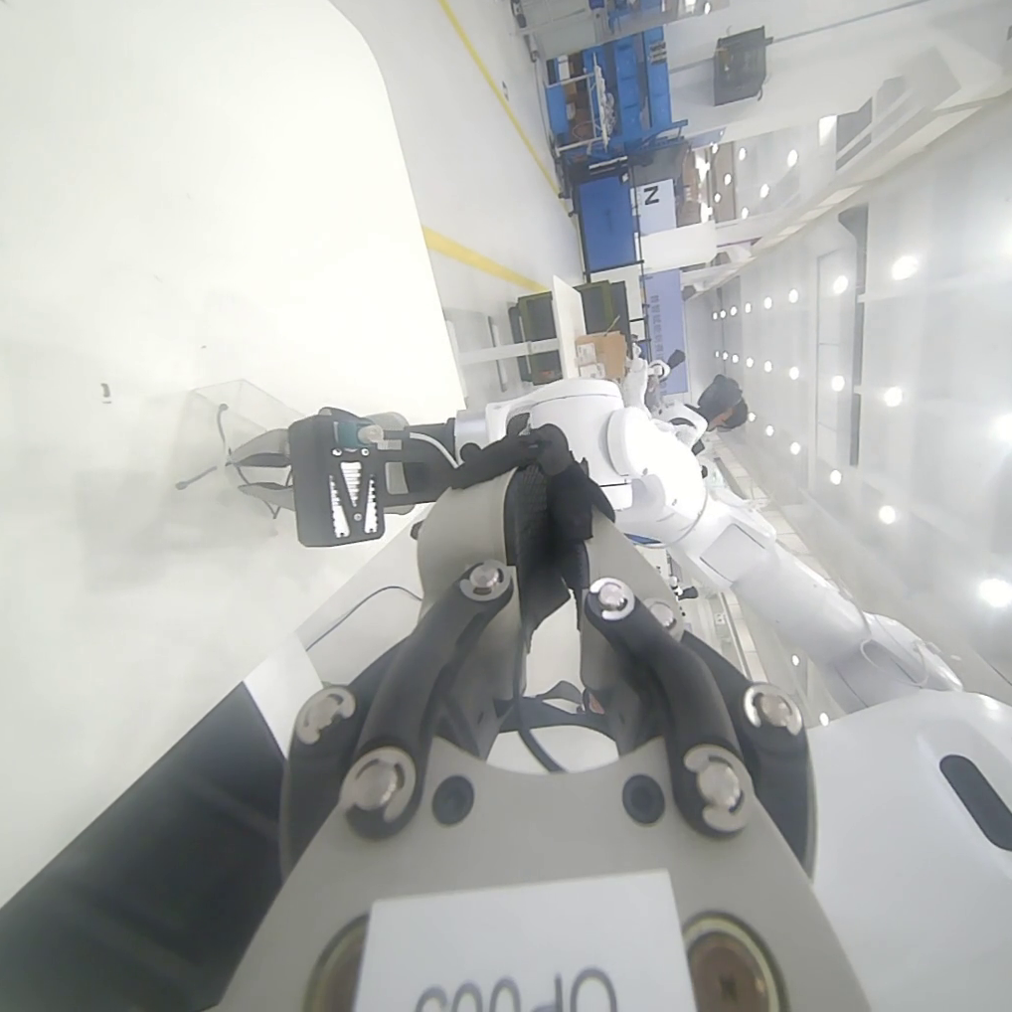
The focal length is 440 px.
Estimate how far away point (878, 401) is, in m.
5.21
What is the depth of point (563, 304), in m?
2.08
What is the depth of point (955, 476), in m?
4.46
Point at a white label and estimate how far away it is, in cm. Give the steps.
Position in the image: (514, 957)
Endpoints: (363, 941), (682, 941)
Apparent size = 682 - 363 = 319 px
Actual size ≈ 3.4 cm
Depth = focal length · actual size / apparent size = 440 · 3.4 / 319 = 4.7 cm
